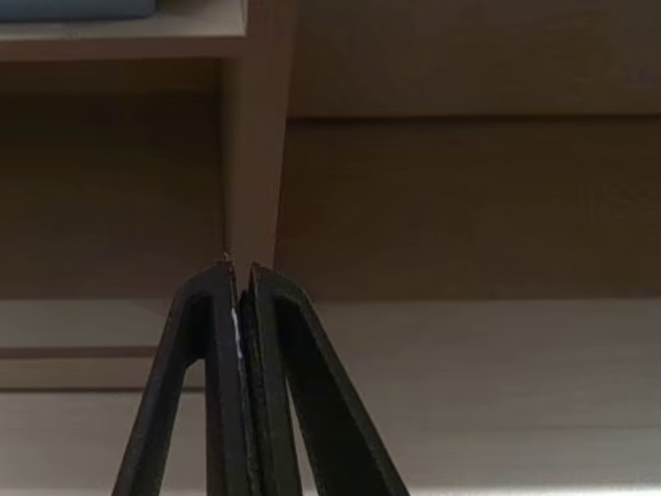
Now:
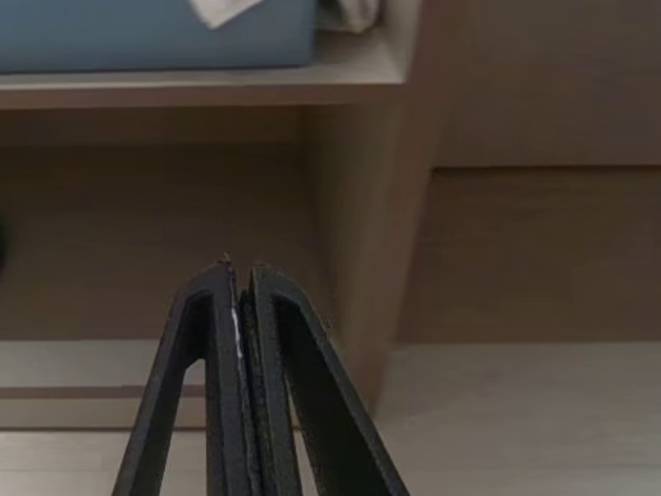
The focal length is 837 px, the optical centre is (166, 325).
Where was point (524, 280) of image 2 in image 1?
[435, 235]
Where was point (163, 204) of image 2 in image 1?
[65, 157]
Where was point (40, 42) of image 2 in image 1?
out of view
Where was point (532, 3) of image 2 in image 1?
out of view
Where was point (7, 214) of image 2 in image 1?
out of view
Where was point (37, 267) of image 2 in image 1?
out of view
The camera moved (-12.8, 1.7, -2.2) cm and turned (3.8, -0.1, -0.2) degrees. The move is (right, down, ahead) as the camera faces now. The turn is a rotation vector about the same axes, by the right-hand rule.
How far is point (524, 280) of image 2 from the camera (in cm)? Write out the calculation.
Same point in image 1: (435, 235)
Lens distortion: small
Without the rotation = (435, 235) rotated by (-3.8, 0.1, 0.2) degrees = (436, 292)
Shift in x = 436 - 524 = -88 px
Pixels from centre = 436 - 166 = 270 px
Depth = (focal length × move right - pixels from centre × move ahead) / shift = (837 × (-12.8) - 270 × (-2.2)) / (-88) = (-10713.6 - (-594)) / (-88) = -10119.6 / (-88) = 115.0 cm
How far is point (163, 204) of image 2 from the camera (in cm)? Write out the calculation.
Same point in image 1: (65, 157)
Lens distortion: small
Without the rotation = (65, 157) rotated by (-3.8, 0.1, 0.2) degrees = (68, 214)
Shift in x = 68 - 163 = -95 px
Pixels from centre = 68 - 166 = -98 px
Depth = (focal length × move right - pixels from centre × move ahead) / shift = (837 × (-12.8) - (-98) × (-2.2)) / (-95) = (-10713.6 - 215.6) / (-95) = -10929.2 / (-95) = 115.0 cm
